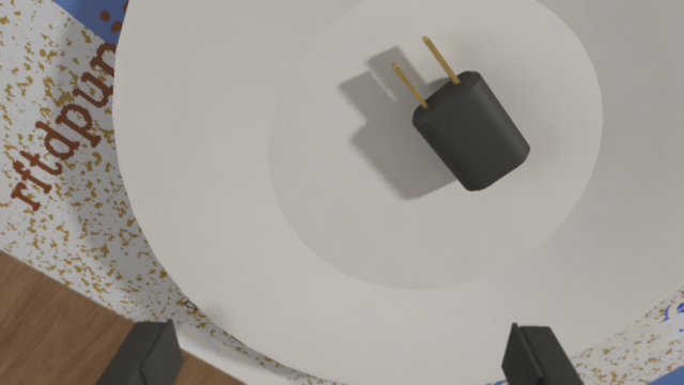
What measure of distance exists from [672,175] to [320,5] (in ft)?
0.473

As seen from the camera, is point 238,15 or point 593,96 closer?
point 238,15

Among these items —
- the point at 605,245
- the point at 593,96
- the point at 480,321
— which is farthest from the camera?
the point at 480,321

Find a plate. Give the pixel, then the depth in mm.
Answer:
(363, 210), 166 mm

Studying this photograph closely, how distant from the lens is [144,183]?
14.1 cm

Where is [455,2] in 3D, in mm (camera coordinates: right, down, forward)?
(37, -62, 129)

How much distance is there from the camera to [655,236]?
0.158 metres

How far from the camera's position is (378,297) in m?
0.186

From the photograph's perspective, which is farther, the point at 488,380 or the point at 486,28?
the point at 488,380

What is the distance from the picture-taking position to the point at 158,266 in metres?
0.185

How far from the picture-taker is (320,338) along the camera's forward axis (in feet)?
0.606

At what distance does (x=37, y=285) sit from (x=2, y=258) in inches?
4.31

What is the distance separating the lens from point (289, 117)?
0.482ft

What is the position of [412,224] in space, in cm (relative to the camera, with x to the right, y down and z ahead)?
(3.0, 1.4, 16.9)

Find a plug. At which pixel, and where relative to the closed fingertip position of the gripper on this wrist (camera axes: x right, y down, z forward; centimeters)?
(468,127), offset (4.3, -5.9, 3.4)

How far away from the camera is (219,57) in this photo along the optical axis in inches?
5.07

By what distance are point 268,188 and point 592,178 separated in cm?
13.1

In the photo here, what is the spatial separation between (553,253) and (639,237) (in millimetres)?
32

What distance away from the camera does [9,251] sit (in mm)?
181
